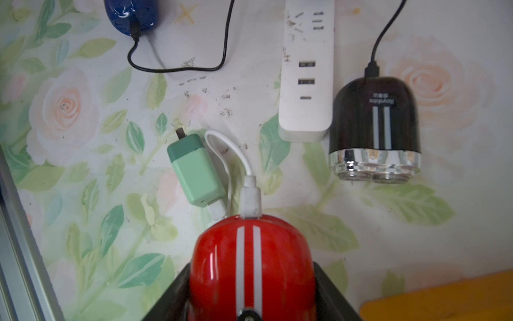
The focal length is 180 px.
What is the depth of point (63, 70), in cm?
22.3
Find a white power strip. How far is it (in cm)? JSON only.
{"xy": [305, 113], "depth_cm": 13.7}
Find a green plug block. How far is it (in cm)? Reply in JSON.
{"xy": [191, 162], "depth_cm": 14.5}
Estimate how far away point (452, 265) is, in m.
0.128
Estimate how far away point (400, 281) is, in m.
0.132
